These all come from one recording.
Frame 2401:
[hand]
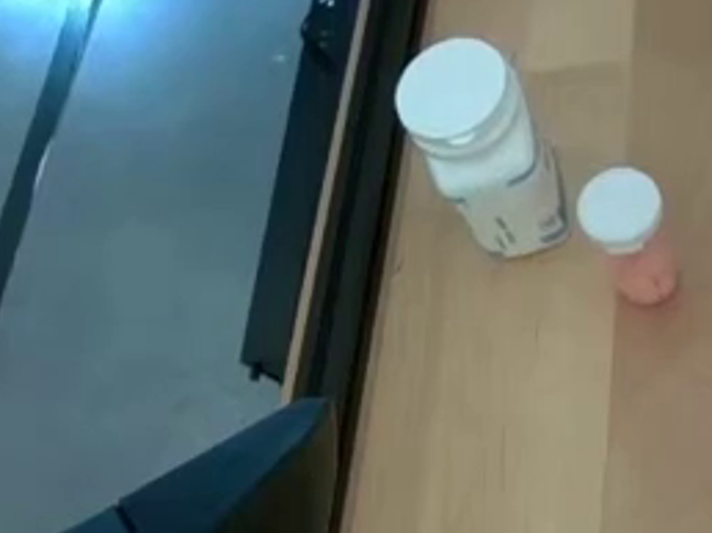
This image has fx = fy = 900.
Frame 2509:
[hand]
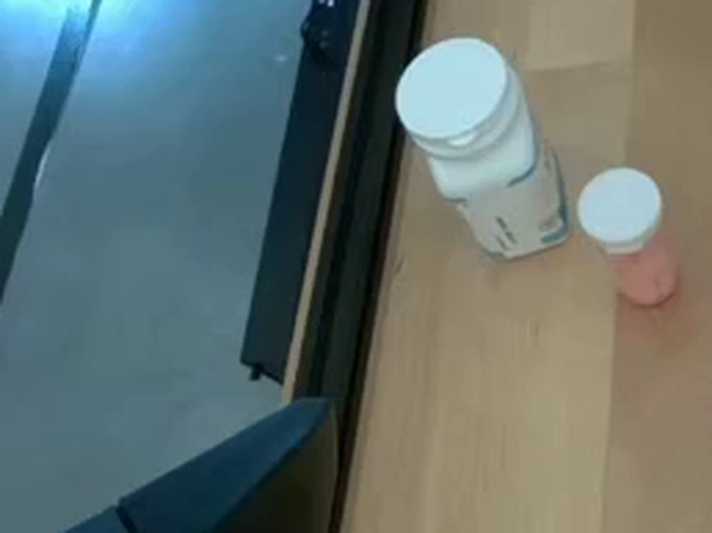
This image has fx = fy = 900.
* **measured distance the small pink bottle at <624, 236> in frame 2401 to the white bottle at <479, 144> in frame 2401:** 2.2 in
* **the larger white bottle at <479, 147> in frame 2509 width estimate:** 1.5 in
